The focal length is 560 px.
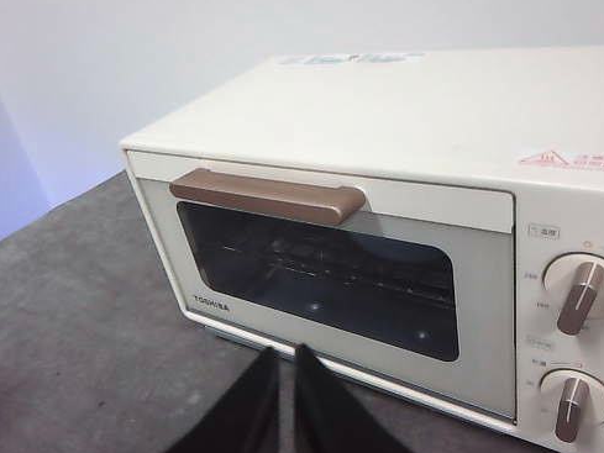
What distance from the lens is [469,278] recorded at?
30.2cm

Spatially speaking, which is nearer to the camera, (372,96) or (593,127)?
(593,127)

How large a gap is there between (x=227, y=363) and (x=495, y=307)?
0.261 m

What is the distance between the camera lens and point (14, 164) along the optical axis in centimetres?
97.2

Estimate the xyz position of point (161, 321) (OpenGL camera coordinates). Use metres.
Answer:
(-0.142, -0.096, -0.557)

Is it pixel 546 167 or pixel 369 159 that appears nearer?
pixel 546 167

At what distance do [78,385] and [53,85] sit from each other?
0.619 metres

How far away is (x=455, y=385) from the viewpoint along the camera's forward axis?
0.357 metres

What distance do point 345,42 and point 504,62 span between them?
319 mm

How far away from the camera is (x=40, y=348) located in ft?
1.825

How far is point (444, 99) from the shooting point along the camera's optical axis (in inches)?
14.37

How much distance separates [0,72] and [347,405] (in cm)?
106.0

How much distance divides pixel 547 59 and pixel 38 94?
2.768 feet

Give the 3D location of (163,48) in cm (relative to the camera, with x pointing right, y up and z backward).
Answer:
(-20.2, 26.0, -81.1)

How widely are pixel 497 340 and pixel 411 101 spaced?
0.162 m

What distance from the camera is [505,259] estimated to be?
0.282 m

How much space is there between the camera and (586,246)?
0.252 meters

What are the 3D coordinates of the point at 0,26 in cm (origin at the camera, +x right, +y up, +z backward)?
(-50.2, 33.4, -91.8)

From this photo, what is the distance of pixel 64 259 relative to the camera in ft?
2.328

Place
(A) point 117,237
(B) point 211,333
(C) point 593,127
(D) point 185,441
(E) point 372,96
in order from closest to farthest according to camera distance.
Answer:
(D) point 185,441 → (C) point 593,127 → (E) point 372,96 → (B) point 211,333 → (A) point 117,237

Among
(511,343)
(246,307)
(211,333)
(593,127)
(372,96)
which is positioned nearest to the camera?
(593,127)

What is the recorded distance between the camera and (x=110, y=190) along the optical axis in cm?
89.2

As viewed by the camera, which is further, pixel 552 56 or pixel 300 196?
pixel 552 56
